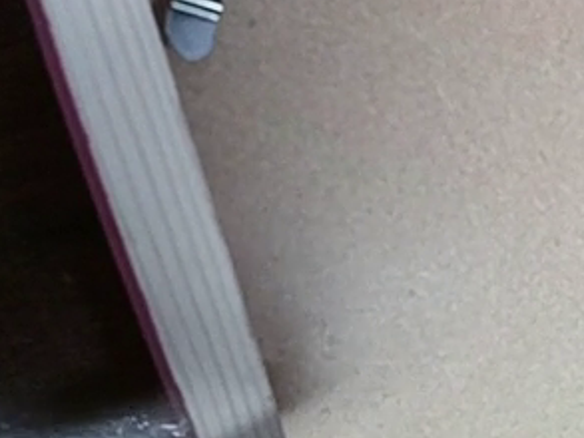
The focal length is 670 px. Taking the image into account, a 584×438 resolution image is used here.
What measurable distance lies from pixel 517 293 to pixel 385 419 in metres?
0.043

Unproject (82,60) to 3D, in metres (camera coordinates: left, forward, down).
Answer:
(0.028, 0.086, -0.021)

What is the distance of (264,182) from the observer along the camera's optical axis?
0.387 ft

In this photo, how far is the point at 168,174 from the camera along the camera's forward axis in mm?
94

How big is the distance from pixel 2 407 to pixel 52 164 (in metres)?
0.045

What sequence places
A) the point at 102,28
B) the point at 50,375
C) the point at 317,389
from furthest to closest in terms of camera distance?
the point at 317,389
the point at 50,375
the point at 102,28

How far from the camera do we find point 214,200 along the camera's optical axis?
0.115 metres

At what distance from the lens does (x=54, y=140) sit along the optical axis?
10.4 centimetres

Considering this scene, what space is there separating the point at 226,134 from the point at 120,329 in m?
0.039

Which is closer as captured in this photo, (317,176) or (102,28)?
(102,28)

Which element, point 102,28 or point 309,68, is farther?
point 309,68

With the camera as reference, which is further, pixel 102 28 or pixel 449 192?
pixel 449 192

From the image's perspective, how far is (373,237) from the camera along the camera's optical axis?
0.131 m

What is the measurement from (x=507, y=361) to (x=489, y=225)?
3.6 centimetres

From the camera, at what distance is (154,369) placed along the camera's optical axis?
0.120 meters

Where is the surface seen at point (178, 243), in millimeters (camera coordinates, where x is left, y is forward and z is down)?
(17, 97, 4)

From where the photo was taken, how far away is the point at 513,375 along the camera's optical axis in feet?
0.521

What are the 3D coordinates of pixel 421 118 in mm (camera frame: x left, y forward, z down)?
(-26, 129, -19)

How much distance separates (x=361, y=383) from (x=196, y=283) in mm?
54

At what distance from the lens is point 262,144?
4.55 inches

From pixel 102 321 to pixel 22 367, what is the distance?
0.054ft

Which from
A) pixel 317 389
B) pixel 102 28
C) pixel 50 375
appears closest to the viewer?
pixel 102 28

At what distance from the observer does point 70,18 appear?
0.276 feet
